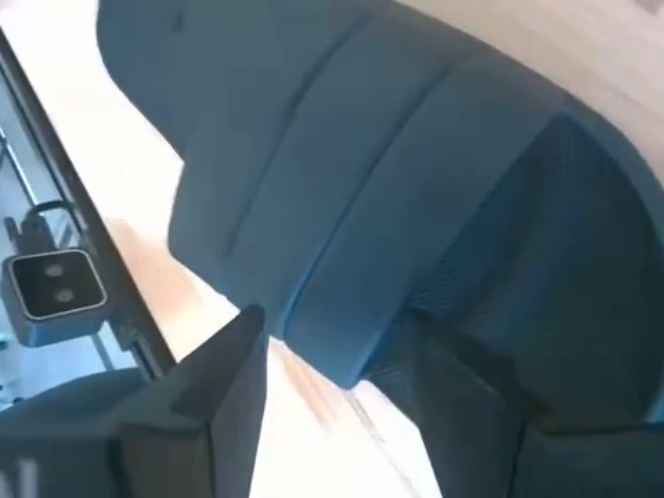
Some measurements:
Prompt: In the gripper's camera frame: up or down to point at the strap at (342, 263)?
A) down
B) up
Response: B)

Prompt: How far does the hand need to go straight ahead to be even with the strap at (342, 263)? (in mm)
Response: 9 millimetres

